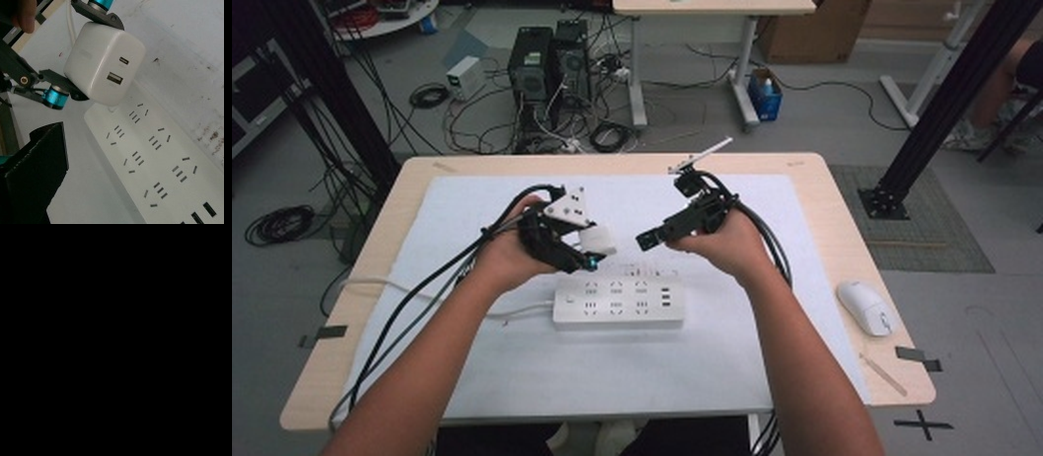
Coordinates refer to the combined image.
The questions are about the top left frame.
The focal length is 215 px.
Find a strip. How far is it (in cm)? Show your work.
Location: (166, 173)
Edges: (133, 202), (196, 145)
Apparent size = √((196 - 133)² + (202 - 145)²) = 85 px
True size ≈ 8.6 cm
Distance from the camera = focal length · true size / apparent size = 215 · 8.6 / 85 = 21.8 cm
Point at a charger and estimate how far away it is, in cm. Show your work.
Location: (104, 61)
Edges: (86, 95), (119, 30)
Apparent size = √((119 - 86)² + (95 - 30)²) = 73 px
True size ≈ 4.3 cm
Distance from the camera = focal length · true size / apparent size = 215 · 4.3 / 73 = 12.7 cm
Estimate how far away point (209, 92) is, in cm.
25.2
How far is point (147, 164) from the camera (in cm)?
22.6
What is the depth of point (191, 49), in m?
0.282
